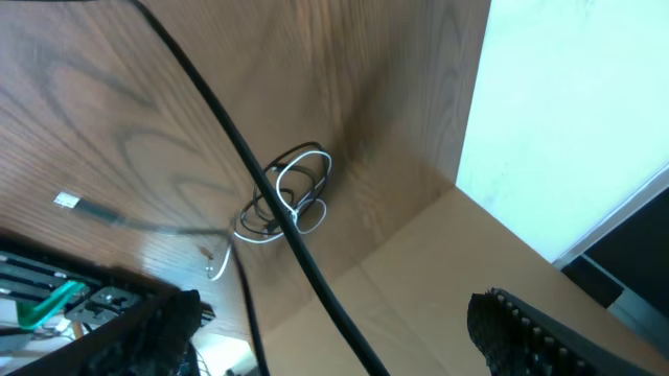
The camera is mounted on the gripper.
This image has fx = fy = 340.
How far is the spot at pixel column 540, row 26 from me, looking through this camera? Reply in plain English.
Maybe 20.8 in.
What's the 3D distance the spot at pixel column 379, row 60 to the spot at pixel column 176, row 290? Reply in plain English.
Just about 20.3 in.
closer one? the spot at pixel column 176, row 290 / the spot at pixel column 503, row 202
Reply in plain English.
Pretty sure it's the spot at pixel column 176, row 290.
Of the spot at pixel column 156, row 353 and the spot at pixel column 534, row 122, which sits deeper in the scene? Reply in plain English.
Farther: the spot at pixel column 534, row 122
